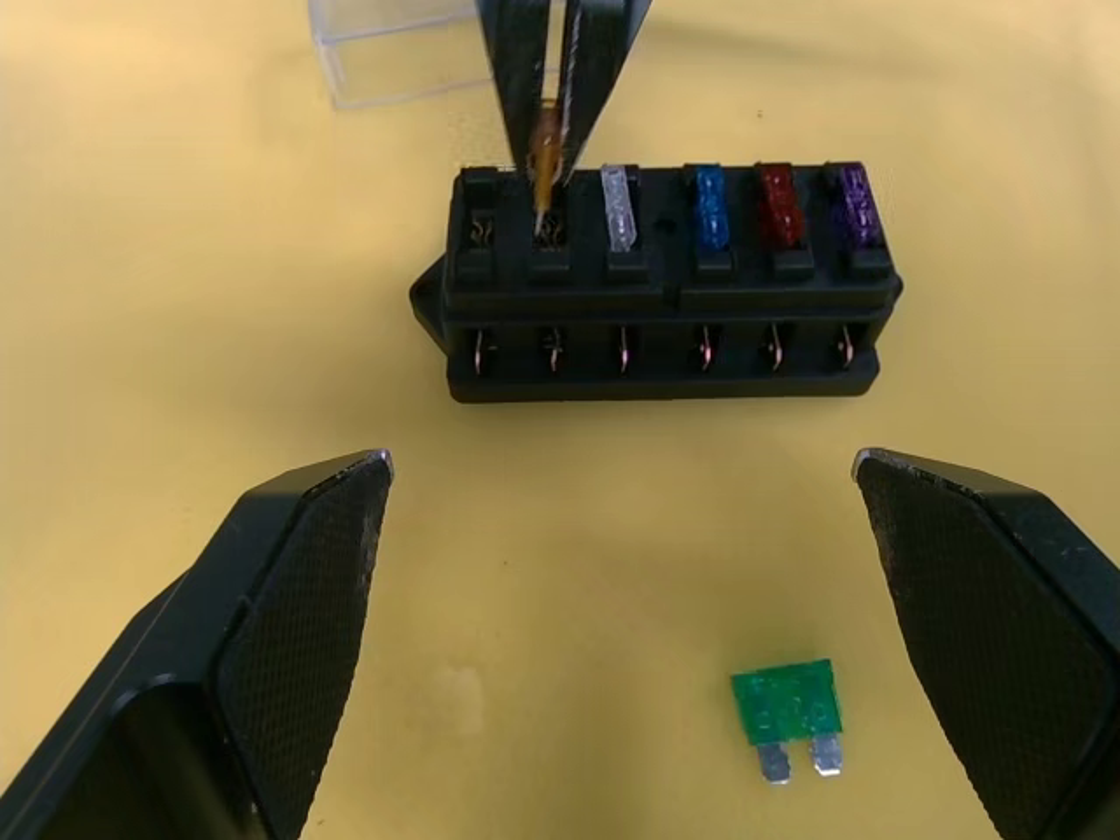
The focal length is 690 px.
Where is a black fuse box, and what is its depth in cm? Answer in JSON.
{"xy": [550, 315], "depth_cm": 14.1}
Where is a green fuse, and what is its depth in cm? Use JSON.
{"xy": [788, 704], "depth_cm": 12.2}
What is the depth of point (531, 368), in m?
0.151
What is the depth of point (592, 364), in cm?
15.1
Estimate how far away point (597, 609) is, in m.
0.137
